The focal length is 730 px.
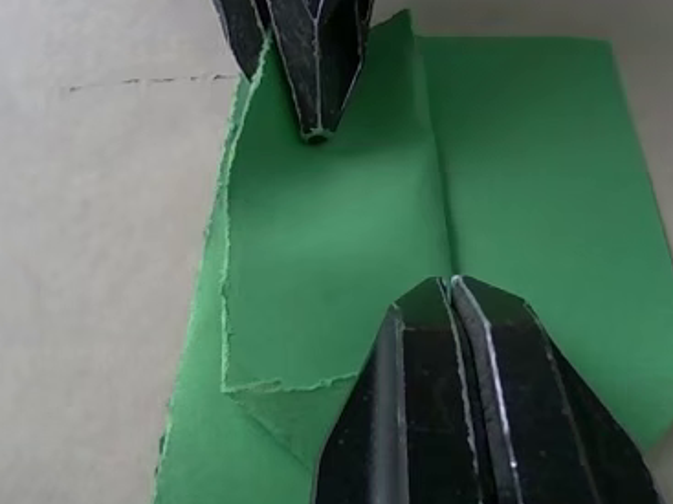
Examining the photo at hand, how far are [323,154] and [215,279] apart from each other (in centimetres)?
2.7

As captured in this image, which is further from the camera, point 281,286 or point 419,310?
point 281,286

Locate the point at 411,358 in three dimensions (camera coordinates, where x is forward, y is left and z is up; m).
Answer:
(0.069, -0.007, -0.010)

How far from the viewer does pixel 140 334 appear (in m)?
0.106

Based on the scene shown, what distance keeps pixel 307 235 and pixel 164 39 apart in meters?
0.056

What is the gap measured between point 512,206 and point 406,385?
0.057 metres

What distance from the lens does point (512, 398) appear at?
0.065 metres

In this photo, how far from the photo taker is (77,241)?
0.383ft

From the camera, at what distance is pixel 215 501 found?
0.091m

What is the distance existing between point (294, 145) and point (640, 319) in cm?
6.1

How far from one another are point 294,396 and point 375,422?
0.029 metres

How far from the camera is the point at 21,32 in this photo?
5.80 inches

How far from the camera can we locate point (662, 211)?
0.374ft

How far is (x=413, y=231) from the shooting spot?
0.109 metres

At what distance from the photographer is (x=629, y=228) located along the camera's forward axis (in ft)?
0.366

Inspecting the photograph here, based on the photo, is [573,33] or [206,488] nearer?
[206,488]

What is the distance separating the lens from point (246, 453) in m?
0.093

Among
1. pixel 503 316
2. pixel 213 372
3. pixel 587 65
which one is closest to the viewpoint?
pixel 503 316

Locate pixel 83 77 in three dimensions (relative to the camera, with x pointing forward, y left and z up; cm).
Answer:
(13.8, 4.7, 3.2)

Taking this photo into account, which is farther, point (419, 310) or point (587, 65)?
point (587, 65)

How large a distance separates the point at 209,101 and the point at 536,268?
64mm

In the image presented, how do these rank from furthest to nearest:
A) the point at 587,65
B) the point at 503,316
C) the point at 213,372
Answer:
1. the point at 587,65
2. the point at 213,372
3. the point at 503,316

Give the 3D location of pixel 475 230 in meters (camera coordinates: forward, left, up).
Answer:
(0.112, -0.022, 0.003)
